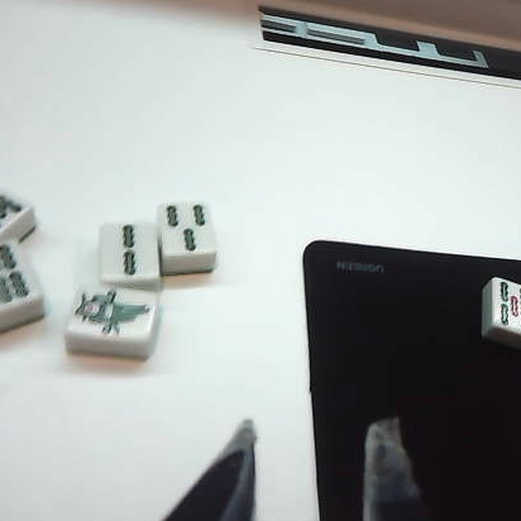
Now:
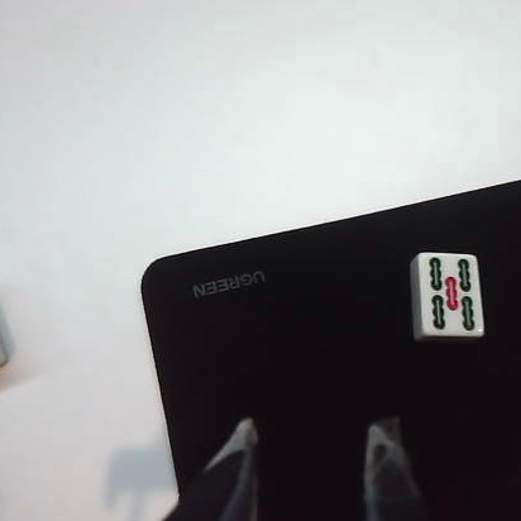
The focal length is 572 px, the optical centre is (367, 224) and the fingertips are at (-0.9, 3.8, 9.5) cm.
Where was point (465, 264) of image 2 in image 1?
out of view
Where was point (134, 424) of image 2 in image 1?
[284, 342]
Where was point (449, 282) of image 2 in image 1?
[513, 299]
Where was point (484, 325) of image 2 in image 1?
out of view
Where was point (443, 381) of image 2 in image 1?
[499, 369]
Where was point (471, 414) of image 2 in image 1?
[517, 395]
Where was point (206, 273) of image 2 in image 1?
[346, 257]
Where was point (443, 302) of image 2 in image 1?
[508, 309]
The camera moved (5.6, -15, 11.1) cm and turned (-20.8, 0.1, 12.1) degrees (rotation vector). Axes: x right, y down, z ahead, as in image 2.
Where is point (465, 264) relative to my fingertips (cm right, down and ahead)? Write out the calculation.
In image 1: out of view, so can't triangulate
Depth ≈ 30.5 cm
Right of the camera = (x - centre x) · depth / focal length = (465 - 367) · 30.5 / 572 = 5.2 cm
Down from the camera = (y - centre y) · depth / focal length = (264 - 224) · 30.5 / 572 = 2.1 cm
Offset = (right, down, depth) - fingertips = (5.2, 2.1, 30.5) - (-0.9, 3.8, 9.5) = (6.1, -1.7, 21.0) cm
Between the fingers? no
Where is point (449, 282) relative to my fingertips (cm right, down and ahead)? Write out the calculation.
In image 1: (513, 299)
Lens distortion: small
With the camera's turn undone = (513, 299) rotated by (20.8, -0.1, -12.1) degrees = (506, 56)
Shift in y = 56 - 282 = -226 px
Pixels from centre = 56 - 224 = -168 px
Depth = (focal length · move down - pixels from centre · move ahead) / shift = (572 · (-15) - (-168) · 11.1) / (-226) = (-8580 - (-1864.8)) / (-226) = -6715.2 / (-226) = 29.7 cm
Right of the camera = (x - centre x) · depth / focal length = (449 - 367) · 29.7 / 572 = 4.3 cm
Down from the camera = (y - centre y) · depth / focal length = (282 - 224) · 29.7 / 572 = 3.0 cm
Offset = (right, down, depth) - fingertips = (4.3, 3.0, 29.7) - (-0.9, 3.8, 9.5) = (5.2, -0.8, 20.2) cm
Between the fingers? no
